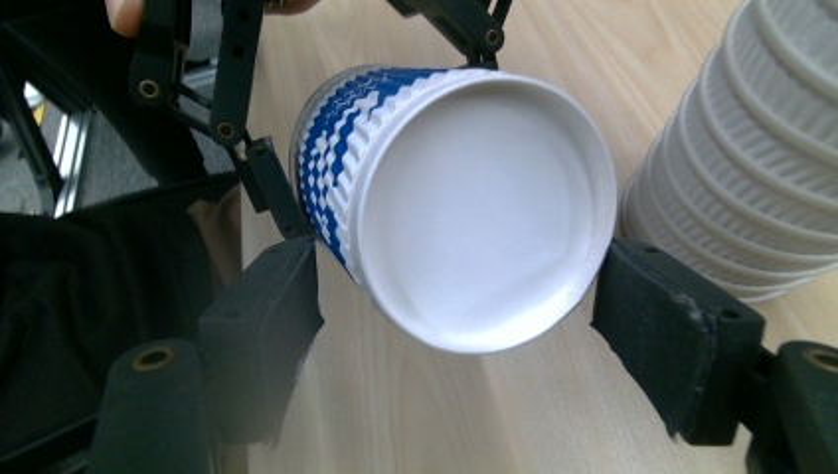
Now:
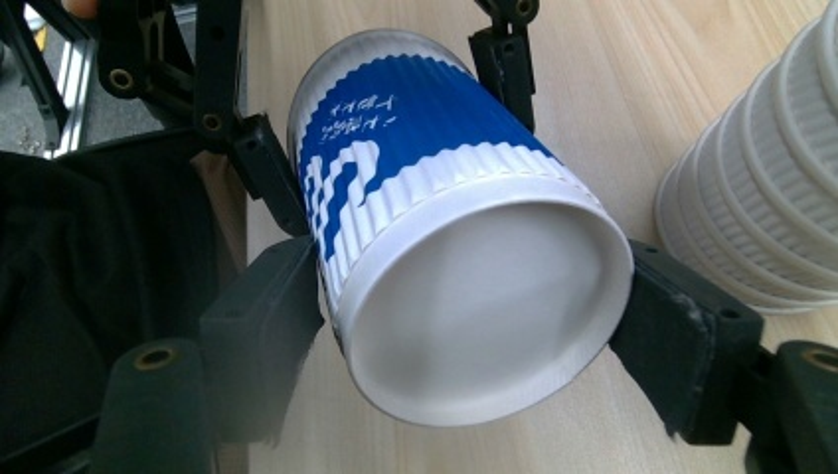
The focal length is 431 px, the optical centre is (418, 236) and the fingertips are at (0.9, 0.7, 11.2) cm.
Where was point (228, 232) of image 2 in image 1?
[224, 272]
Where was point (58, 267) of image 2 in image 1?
[58, 314]
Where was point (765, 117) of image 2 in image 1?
[696, 120]
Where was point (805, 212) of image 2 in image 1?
[749, 202]
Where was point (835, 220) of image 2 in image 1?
[775, 206]
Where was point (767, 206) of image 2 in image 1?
[719, 204]
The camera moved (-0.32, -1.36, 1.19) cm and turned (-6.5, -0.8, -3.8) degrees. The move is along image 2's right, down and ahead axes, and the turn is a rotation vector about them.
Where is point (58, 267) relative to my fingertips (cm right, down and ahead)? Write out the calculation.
Same point in image 1: (58, 314)
Lens distortion: small
With the camera's turn undone = (58, 314) rotated by (6.5, 0.8, 3.8) degrees = (69, 241)
Disparity in y = 241 − 267 = -26 px
Pixels from centre = 241 − 236 = 5 px
Depth = (focal length × move down − pixels from centre × move ahead) ÷ disparity = (431 × (-1.36) − 5 × 1.19) ÷ (-26) = (-586.16 − 5.95) ÷ (-26) = -592.11 ÷ (-26) = 22.8 cm
Right of the camera ≈ -19.3 cm
Down from the camera ≈ 1.7 cm
From the fingertips = (right, down, depth) − fingertips = (-19.3, 1.7, 22.8) − (0.9, 0.7, 11.2) = (-20.2, 1.0, 11.6) cm
Is that point where the fingertips would close? no
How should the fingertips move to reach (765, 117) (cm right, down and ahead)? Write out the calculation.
Same point in image 1: (696, 120)
Lens distortion: small
With the camera's turn undone = (696, 120) rotated by (6.5, 0.8, 3.8) degrees = (724, 84)
Disparity in x = 724 − 765 = -41 px
Pixels from centre = 724 − 418 = 306 px
Depth = (focal length × move right − pixels from centre × move ahead) ÷ disparity = (431 × (-0.32) − 306 × 1.19) ÷ (-41) = (-137.92 − 364.14) ÷ (-41) = -502.06 ÷ (-41) = 12.2 cm
Right of the camera ≈ 10.0 cm
Down from the camera ≈ -3.4 cm
From the fingertips = (right, down, depth) − fingertips = (10.0, -3.4, 12.2) − (0.9, 0.7, 11.2) = (9.1, -4.1, 1.0) cm
Is that point where the fingertips would close? no
